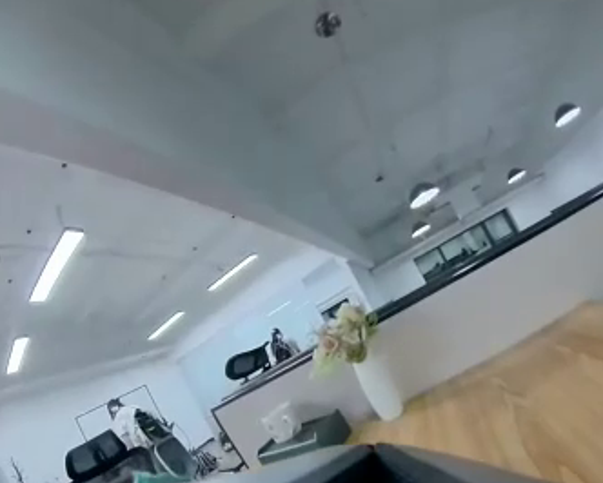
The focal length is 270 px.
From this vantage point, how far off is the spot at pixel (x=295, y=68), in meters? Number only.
2.767
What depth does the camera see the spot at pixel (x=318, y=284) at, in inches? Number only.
214.4
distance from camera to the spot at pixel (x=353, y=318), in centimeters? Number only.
60.9
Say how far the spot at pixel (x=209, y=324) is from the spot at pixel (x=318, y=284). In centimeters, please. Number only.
259.0
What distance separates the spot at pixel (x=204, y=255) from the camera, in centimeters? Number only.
485.3
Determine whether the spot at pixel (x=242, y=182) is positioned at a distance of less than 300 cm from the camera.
yes
